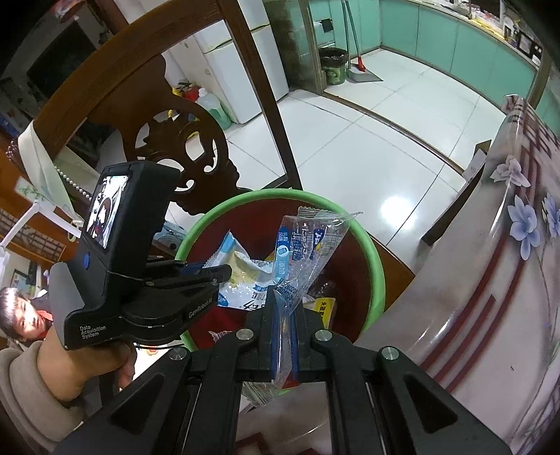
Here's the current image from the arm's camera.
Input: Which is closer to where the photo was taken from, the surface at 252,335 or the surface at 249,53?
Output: The surface at 252,335
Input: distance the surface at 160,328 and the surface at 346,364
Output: Roughly 3.7in
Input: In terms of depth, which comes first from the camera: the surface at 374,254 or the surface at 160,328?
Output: The surface at 160,328
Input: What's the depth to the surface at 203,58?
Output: Roughly 34.2in
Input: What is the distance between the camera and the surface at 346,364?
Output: Roughly 2.4in
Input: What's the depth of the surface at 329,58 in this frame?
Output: Roughly 44.1in
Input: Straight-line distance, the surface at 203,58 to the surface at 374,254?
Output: Roughly 53.1in
